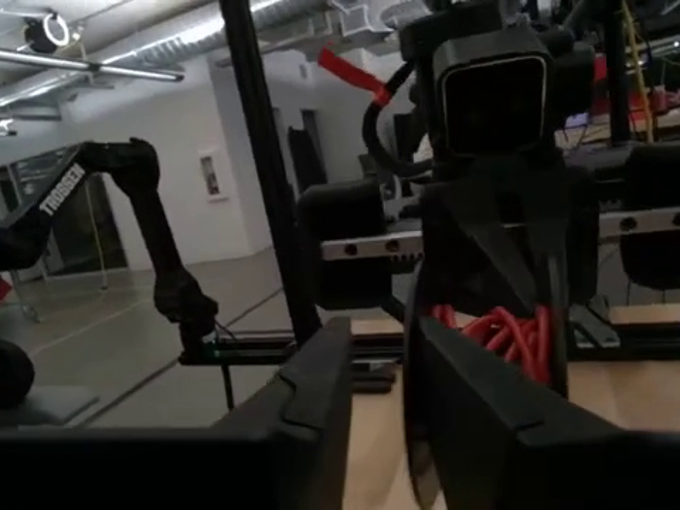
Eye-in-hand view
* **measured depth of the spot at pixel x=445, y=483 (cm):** 8.5
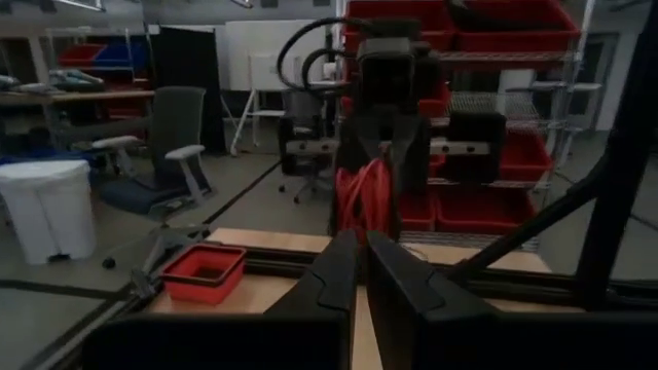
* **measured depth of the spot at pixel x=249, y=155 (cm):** 471.9
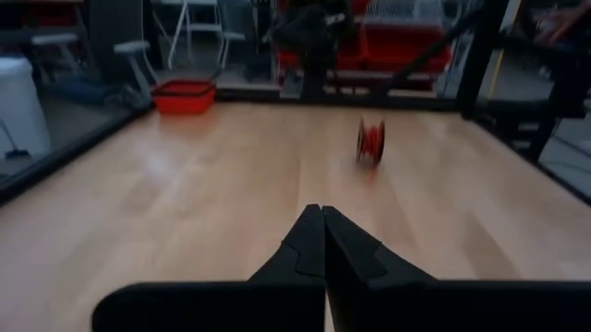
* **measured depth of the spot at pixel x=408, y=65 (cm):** 67.8
